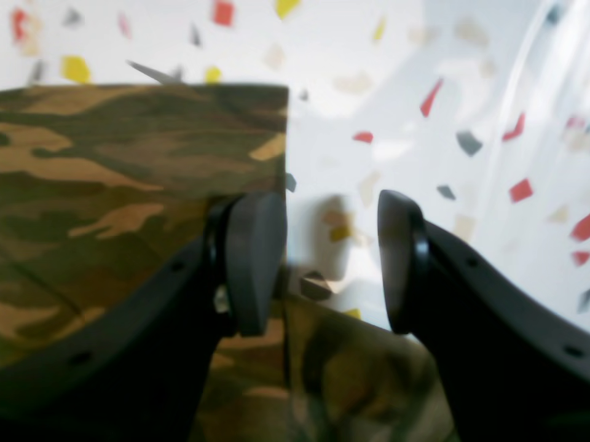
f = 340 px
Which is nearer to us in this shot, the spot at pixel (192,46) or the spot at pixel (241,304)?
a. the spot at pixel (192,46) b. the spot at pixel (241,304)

b

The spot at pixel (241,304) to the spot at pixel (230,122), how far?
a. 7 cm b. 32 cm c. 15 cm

a

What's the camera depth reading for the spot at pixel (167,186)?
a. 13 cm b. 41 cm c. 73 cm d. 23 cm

a

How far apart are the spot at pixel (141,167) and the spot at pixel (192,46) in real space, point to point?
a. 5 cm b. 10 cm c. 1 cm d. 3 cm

a

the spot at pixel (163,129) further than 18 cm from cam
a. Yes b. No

b

